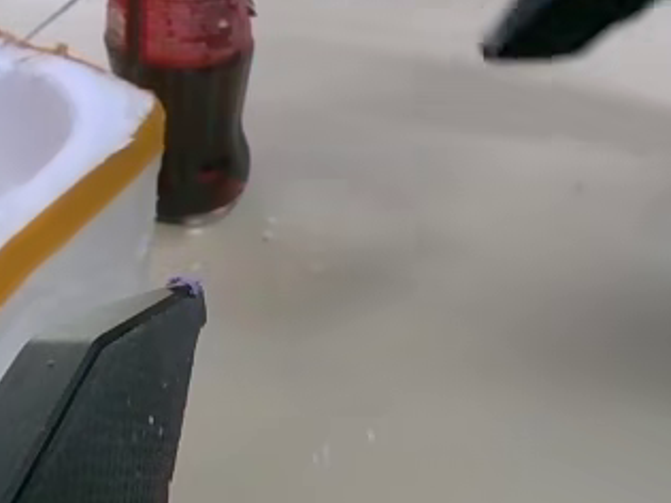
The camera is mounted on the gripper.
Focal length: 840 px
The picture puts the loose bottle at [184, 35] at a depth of 0.309m.
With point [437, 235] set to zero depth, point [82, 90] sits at -0.123m.
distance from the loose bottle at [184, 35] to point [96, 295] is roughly 0.109m
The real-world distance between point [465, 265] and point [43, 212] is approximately 0.194m.
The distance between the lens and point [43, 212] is 0.208m.
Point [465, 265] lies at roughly 0.356m from the camera.
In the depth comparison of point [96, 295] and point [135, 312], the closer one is point [135, 312].
